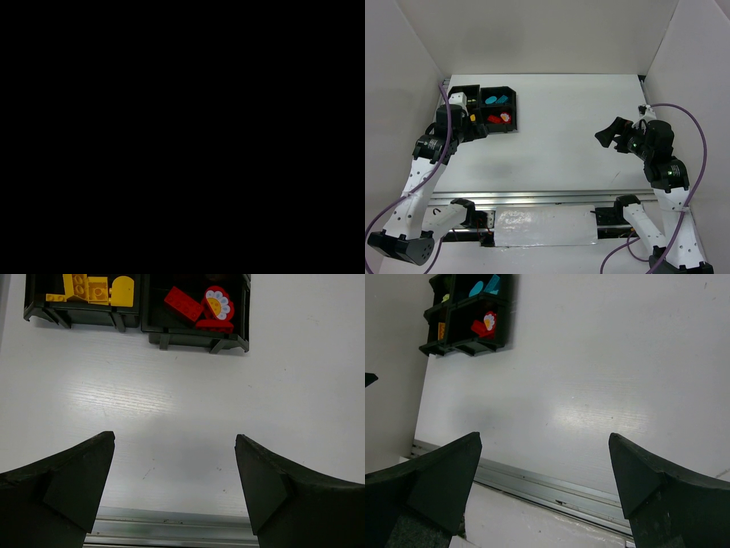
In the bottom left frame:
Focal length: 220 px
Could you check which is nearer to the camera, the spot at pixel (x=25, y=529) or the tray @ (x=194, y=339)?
The spot at pixel (x=25, y=529).
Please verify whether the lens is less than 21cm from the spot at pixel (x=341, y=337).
No.
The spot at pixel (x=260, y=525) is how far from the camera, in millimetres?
100mm.
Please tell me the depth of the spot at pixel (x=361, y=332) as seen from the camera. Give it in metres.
0.443m.
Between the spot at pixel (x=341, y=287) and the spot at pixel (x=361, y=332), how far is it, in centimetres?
9.6cm.
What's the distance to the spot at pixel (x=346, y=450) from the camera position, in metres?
0.433m.
